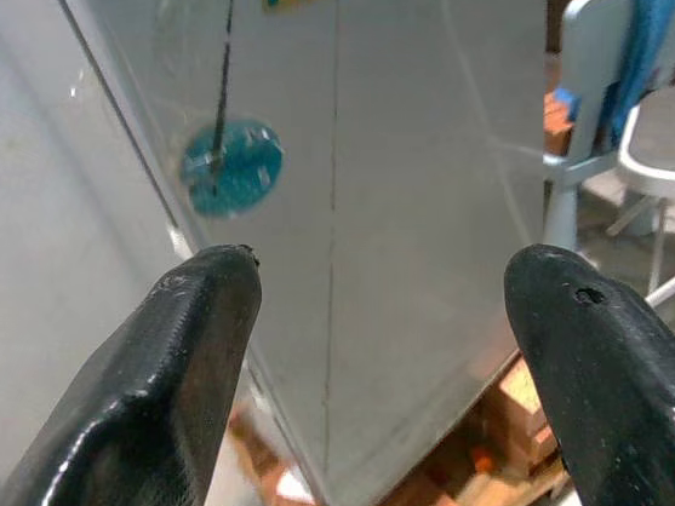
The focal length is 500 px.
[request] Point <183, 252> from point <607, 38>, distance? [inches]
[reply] 35.0
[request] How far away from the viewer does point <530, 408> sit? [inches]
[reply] 29.4
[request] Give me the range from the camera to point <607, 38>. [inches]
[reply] 34.2
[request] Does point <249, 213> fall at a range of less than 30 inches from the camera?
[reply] Yes.
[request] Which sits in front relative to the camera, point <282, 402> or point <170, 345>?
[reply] point <170, 345>
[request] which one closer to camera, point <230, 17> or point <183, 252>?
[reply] point <230, 17>
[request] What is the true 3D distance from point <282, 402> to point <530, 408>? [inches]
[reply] 17.8
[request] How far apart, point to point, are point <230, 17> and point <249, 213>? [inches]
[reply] 5.4
